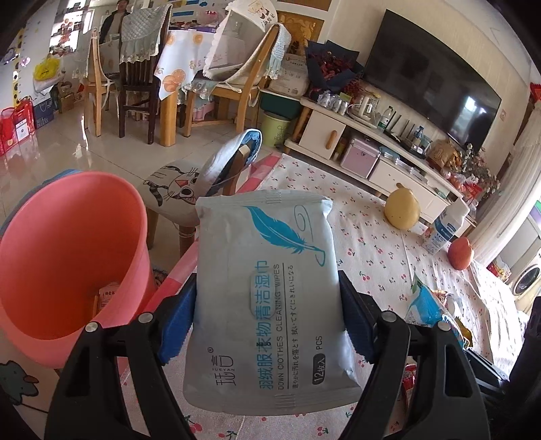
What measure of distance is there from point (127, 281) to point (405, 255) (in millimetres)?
405

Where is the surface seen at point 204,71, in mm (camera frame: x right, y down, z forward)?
(-347, -829, 896)

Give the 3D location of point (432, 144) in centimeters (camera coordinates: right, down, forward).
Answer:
(134.5, -62.6, 120.4)

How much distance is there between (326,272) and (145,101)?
1.770 metres

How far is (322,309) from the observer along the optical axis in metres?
0.091

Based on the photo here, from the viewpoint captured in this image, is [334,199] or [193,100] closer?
[334,199]

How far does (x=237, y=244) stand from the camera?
0.110 m

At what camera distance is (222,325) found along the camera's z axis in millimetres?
87

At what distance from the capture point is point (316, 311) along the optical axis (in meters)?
0.090

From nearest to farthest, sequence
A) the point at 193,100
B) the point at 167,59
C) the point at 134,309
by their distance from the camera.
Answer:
the point at 134,309
the point at 167,59
the point at 193,100

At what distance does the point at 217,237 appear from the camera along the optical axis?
113mm

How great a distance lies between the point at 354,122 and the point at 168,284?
4.505 ft

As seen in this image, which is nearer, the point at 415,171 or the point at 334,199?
the point at 334,199

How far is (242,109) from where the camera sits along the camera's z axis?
1.160 m

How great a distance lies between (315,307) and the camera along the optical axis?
0.091m

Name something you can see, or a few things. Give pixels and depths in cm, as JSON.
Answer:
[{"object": "worktop", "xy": [372, 243], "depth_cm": 31.1}]

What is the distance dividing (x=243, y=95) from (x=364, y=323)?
51.77 inches

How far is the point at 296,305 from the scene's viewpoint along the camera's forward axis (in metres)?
0.092
